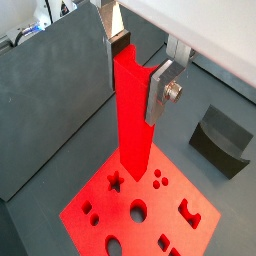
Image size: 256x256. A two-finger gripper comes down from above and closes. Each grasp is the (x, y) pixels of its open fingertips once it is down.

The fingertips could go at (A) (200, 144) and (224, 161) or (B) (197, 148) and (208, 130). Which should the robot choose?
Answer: B

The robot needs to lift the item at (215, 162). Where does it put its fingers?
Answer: [[226, 148], [241, 180]]

